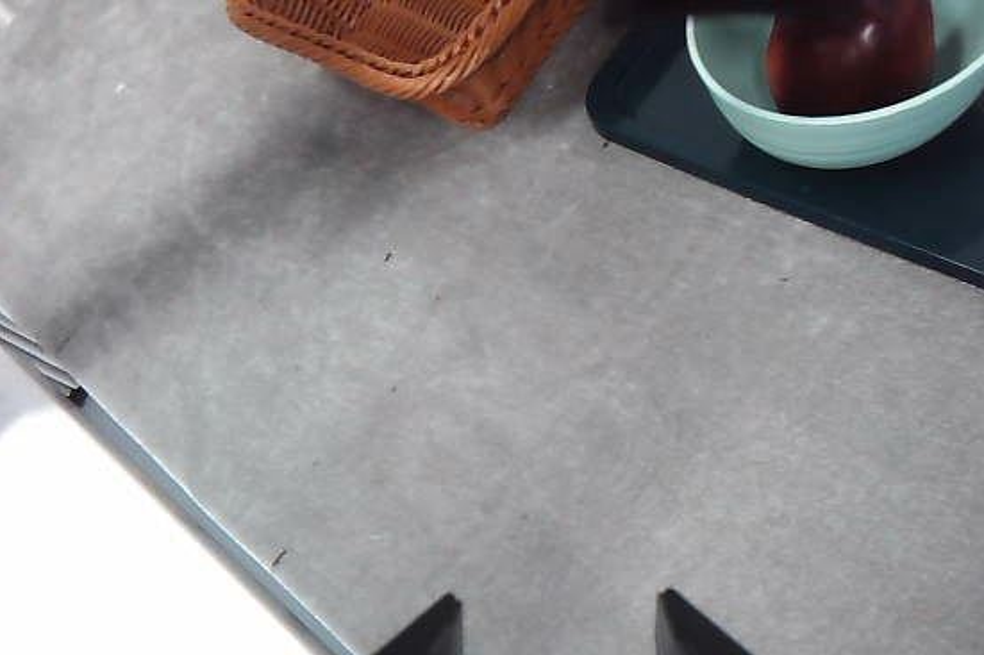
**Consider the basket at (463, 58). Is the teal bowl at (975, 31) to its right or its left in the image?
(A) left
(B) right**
B

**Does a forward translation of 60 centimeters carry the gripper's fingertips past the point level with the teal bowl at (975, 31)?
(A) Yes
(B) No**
A

